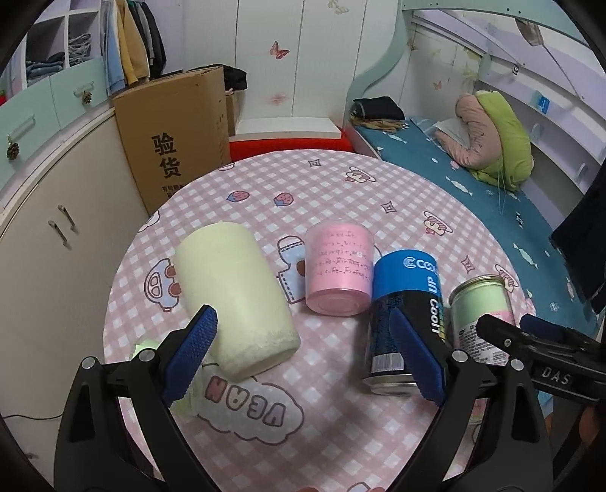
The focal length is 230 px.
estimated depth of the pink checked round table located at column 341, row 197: 333 mm
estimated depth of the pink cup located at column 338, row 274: 178 mm
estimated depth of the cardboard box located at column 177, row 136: 773 mm
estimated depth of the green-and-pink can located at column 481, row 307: 156 mm
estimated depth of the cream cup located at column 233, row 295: 141 mm
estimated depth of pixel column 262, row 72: 1179 mm
